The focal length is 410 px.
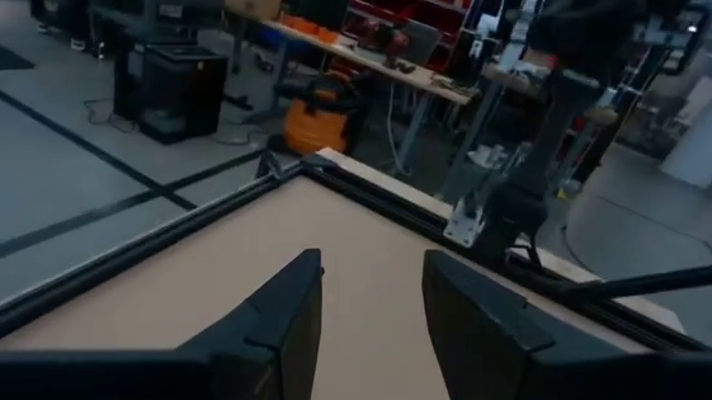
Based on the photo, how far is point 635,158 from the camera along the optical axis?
488.7cm

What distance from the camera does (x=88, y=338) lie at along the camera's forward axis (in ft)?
1.195

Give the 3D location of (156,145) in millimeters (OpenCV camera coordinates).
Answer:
(-1234, -337, 2493)

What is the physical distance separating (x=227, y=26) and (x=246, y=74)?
1.568 ft

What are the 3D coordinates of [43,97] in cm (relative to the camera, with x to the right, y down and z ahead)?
(-200.5, -66.0, 254.7)

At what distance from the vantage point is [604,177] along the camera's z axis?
4.625 meters

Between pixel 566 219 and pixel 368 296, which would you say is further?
pixel 566 219

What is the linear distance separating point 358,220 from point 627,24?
1.492 feet

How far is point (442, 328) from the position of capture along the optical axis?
9.3cm

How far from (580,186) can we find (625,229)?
55.8 cm

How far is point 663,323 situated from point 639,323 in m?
0.053

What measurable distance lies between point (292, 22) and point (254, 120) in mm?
823

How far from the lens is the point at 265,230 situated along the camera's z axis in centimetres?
59.8

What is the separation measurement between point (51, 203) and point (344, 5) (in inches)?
114.48

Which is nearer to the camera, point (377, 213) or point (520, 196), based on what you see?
point (520, 196)

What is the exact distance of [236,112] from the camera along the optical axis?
3375 millimetres

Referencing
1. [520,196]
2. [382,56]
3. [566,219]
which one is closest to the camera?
[520,196]

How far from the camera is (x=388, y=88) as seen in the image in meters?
3.187

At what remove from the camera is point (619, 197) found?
4.191 m

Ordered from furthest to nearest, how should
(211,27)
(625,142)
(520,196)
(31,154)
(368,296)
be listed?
(625,142), (211,27), (31,154), (520,196), (368,296)

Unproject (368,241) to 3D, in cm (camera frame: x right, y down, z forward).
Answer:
(2.0, 6.8, 66.4)

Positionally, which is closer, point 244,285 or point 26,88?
point 244,285

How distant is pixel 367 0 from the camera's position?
367.1 centimetres
